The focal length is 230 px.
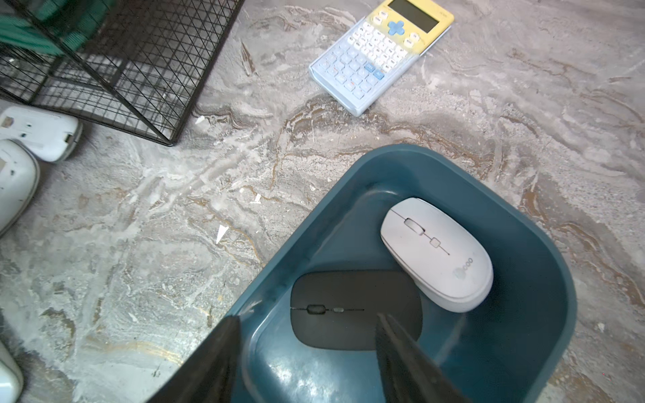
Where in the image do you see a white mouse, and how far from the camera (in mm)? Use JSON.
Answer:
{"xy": [435, 254], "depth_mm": 187}

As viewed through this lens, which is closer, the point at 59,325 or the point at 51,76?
the point at 59,325

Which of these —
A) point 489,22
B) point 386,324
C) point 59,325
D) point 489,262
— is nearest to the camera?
point 386,324

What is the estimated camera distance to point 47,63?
0.304 meters

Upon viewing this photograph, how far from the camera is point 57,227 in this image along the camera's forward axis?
0.249 metres

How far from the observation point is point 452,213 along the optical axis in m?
0.199

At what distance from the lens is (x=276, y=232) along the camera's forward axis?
0.755 feet

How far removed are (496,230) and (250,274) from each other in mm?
214

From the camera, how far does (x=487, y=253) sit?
195mm

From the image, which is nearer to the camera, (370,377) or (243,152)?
(370,377)

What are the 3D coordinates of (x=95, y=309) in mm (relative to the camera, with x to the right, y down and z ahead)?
(-214, 104, 225)

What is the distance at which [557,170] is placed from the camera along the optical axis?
0.226m

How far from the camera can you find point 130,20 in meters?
0.313

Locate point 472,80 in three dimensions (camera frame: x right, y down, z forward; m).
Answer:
(0.186, -0.126, 0.256)

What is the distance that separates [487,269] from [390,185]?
0.100 metres

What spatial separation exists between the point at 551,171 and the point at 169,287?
0.398 meters

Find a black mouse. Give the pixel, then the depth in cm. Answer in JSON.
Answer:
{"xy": [348, 306], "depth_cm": 18.4}

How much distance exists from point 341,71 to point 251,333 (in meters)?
0.265

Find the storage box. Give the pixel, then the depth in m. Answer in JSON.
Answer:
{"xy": [529, 224], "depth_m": 0.153}

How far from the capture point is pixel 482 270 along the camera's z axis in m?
0.181
